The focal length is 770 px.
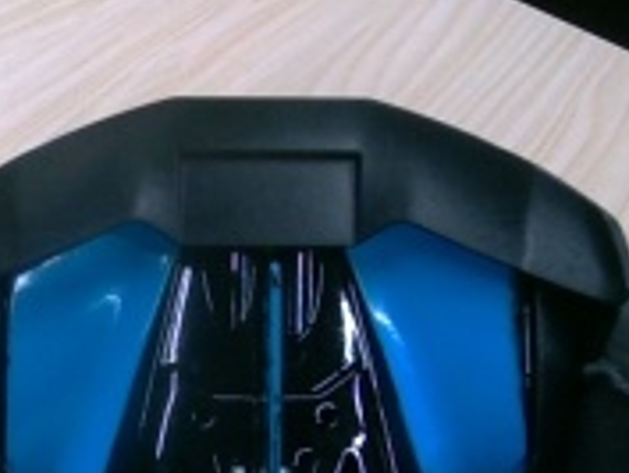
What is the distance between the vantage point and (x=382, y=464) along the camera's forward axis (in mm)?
78

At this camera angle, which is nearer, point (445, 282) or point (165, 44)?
point (445, 282)

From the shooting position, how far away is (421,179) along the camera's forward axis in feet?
0.25

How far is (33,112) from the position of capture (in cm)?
31.7

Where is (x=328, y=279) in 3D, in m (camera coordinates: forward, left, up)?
(0.075, -0.001, -0.004)

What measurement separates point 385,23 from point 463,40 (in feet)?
0.13

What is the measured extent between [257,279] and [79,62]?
30.1cm

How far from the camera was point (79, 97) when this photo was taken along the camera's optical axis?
1.077ft

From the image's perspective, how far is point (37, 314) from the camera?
0.07 metres

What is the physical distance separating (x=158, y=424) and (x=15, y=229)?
2.4 cm

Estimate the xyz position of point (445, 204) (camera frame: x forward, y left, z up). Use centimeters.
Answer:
(7.6, -1.2, 0.3)

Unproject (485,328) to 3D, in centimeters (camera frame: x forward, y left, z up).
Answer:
(7.8, -1.6, -0.9)

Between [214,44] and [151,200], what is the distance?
1.042 ft

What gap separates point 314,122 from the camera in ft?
0.24

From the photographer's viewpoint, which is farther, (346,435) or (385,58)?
(385,58)

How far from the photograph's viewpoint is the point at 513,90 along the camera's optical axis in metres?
0.40

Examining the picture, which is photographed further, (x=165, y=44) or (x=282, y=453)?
(x=165, y=44)

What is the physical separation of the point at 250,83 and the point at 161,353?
0.30 metres

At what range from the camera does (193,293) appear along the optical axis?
0.07m

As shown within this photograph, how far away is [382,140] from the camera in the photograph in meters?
0.07
